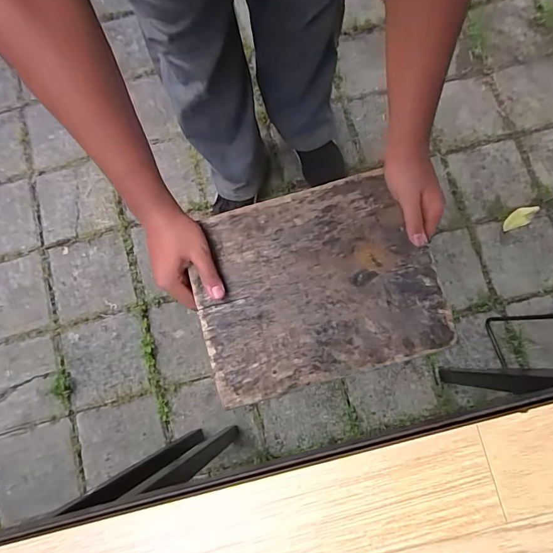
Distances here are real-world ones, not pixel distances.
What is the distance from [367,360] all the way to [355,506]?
25.0 centimetres

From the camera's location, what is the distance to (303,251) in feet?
1.67

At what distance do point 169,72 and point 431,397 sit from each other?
0.88m

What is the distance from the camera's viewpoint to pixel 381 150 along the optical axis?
1.10 m

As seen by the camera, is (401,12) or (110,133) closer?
(401,12)

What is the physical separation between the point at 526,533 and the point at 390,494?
8.1 centimetres

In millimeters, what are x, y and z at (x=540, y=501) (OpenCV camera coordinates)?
(156, 134, 223)

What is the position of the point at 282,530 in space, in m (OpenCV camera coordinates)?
(0.004, 0.151, 0.233)

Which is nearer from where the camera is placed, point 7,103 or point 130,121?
point 130,121

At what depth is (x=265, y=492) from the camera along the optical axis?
0.787 ft

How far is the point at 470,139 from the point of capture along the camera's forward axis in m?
1.10

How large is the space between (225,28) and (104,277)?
66.6 centimetres

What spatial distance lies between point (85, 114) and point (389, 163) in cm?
32.4

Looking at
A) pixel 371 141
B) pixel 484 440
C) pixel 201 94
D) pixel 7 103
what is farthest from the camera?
pixel 7 103

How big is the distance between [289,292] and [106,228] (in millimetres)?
768

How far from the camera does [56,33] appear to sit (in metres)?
0.38

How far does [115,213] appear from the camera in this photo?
1106mm

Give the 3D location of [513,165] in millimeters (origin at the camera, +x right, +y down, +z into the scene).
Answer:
(644, -298, 1064)

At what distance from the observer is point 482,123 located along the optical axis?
1106mm

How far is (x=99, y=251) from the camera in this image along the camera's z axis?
1.08 m

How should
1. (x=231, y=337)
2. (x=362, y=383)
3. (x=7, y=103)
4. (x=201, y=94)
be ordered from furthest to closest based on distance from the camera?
(x=7, y=103)
(x=362, y=383)
(x=201, y=94)
(x=231, y=337)

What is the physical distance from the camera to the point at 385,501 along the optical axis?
0.764 feet

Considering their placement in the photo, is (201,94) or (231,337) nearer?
(231,337)
